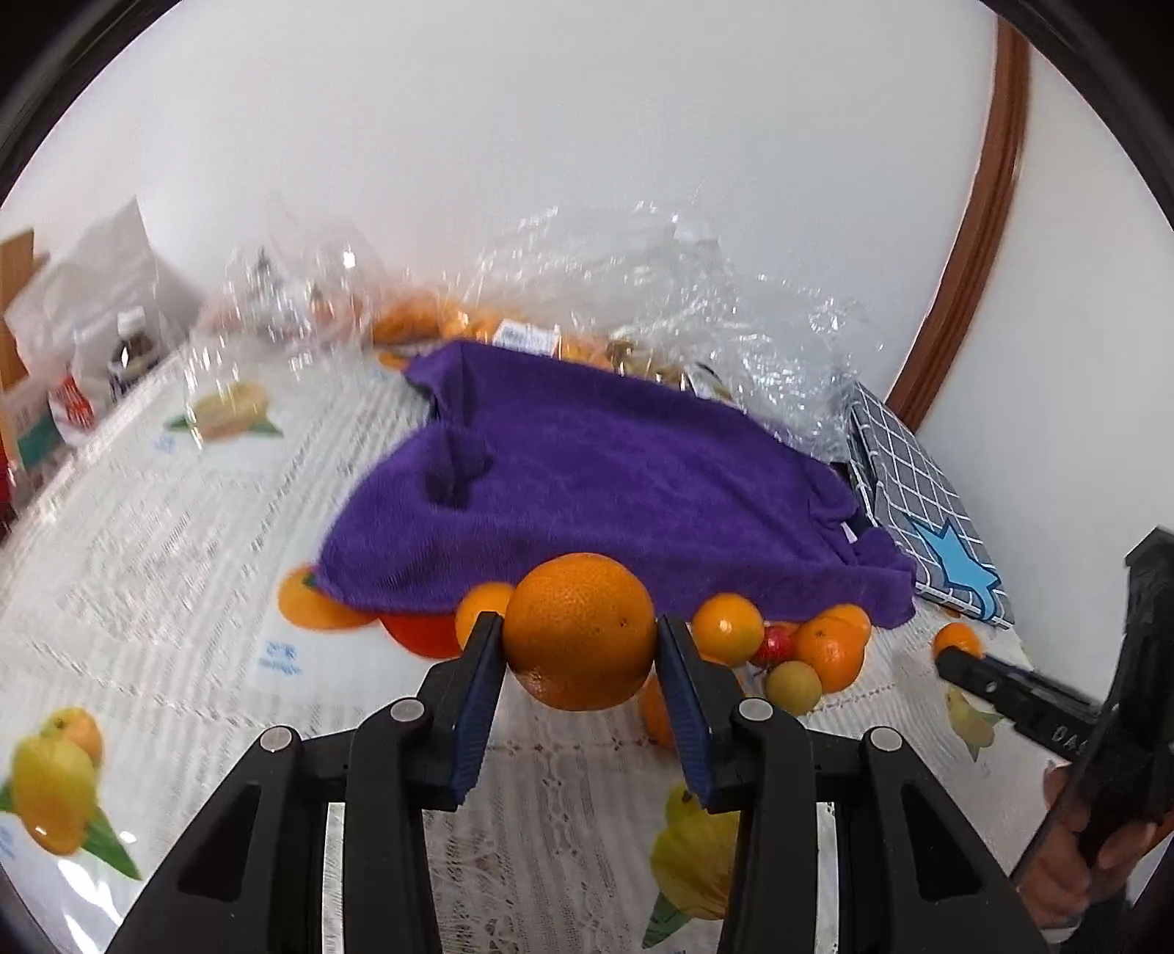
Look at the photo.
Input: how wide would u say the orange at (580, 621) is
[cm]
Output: Around 3.9 cm across.
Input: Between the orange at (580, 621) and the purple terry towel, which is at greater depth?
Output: The purple terry towel lies farther out.
